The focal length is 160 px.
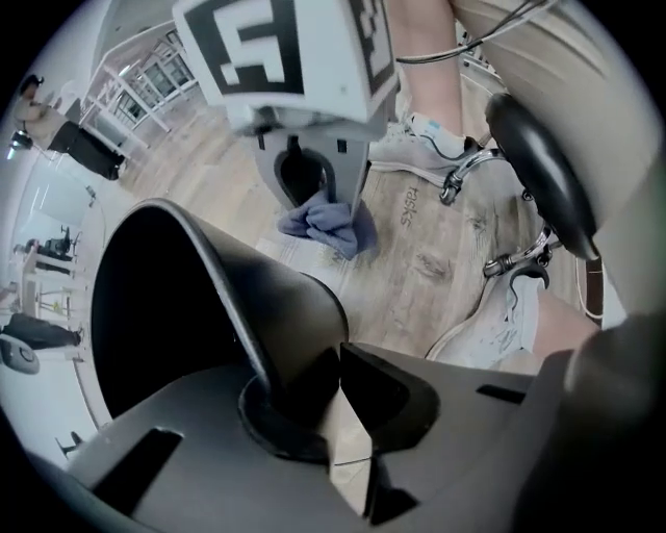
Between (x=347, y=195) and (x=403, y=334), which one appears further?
(x=403, y=334)

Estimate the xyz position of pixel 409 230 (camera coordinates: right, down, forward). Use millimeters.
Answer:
(150, -69, 292)

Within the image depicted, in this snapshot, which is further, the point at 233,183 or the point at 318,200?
the point at 233,183

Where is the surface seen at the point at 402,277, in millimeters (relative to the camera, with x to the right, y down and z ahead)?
(125, 22, 276)

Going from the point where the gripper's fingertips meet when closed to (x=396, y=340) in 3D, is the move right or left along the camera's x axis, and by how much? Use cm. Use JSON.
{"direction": "right", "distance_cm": 10.4}

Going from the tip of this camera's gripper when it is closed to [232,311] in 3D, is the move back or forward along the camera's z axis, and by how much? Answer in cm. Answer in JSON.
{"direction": "back", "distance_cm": 5.9}

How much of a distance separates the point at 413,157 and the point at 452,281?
0.862 ft

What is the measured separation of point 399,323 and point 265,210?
0.365m

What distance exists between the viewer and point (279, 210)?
33.1 centimetres

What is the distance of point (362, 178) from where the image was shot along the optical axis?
10.8cm

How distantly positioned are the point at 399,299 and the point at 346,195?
219mm

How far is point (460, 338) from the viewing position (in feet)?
0.673

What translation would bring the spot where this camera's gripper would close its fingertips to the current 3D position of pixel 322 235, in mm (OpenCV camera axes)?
(-18, -79, 22)

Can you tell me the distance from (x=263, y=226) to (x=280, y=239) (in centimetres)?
5.7

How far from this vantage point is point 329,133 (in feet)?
0.264

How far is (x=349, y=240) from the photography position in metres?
0.129

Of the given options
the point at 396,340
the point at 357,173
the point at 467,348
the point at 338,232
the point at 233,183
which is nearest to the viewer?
the point at 357,173

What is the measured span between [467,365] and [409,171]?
0.402 m

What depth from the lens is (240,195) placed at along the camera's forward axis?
1.164ft

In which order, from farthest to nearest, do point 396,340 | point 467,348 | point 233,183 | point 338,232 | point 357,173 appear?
point 233,183, point 396,340, point 467,348, point 338,232, point 357,173

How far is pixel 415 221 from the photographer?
0.967 ft

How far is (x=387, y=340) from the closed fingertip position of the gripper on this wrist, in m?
0.189

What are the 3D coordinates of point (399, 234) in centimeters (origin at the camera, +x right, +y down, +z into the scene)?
(12.7, -6.0, 29.2)

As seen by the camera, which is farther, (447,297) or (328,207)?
(447,297)

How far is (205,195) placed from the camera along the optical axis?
1.228 feet

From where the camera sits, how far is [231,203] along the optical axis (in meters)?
0.352

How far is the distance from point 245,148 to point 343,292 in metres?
0.539
